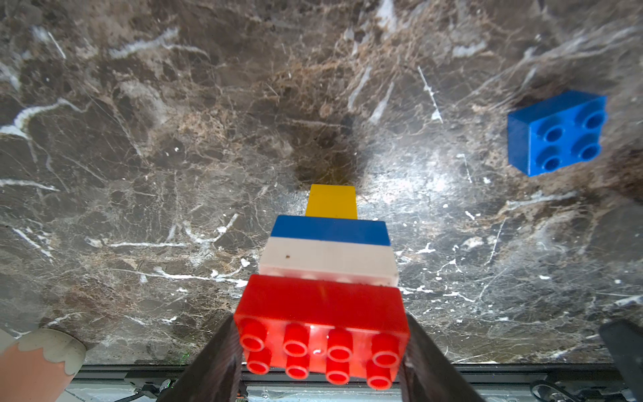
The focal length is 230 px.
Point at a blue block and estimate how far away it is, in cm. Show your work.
Position in the image: (554, 129)
Edge pixels: (548, 99), (568, 165)
Size in pixels = sqrt((568 - 548)**2 + (165 - 99)**2) = 69 px
True size ~ 3.5 cm
Distance from the camera = focal length * true size / size in pixels = 230 * 3.5 / 69 = 11.7 cm
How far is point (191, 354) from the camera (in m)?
0.33
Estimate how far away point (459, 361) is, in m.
0.27
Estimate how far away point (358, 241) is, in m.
0.11
